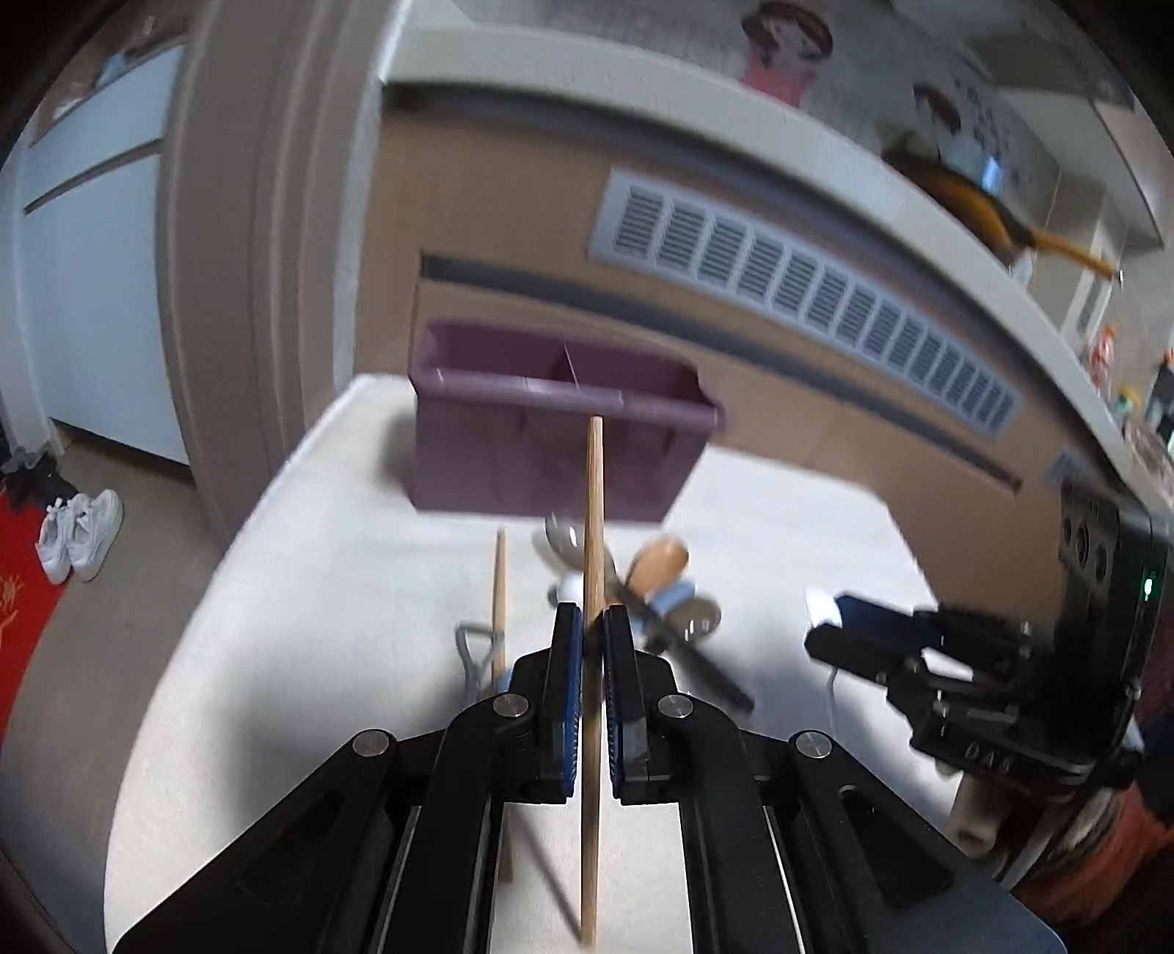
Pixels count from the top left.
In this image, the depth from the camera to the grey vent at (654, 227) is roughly 12.8 inches.
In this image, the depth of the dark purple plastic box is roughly 9.3 inches.
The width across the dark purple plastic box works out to 4.8 inches.
